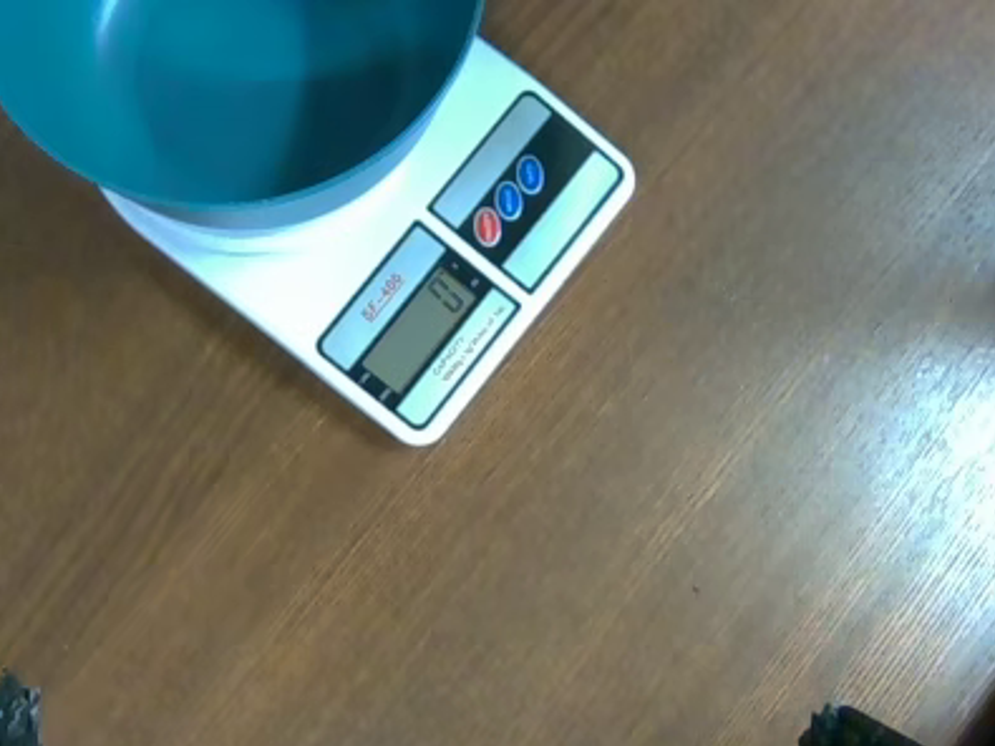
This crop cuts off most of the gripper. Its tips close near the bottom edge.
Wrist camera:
1. Is the blue button at (x=527, y=167) within 0.8 in of the gripper's line of approach?
[a] Yes
[b] No
[b] No
2. I'm aiming for the red button at (x=489, y=228): left or right from here?
[a] right
[b] left
[a] right
3. Is the gripper going to be short of the blue button at (x=527, y=167) even after moving 7 in in the direction it points?
[a] No
[b] Yes
[b] Yes
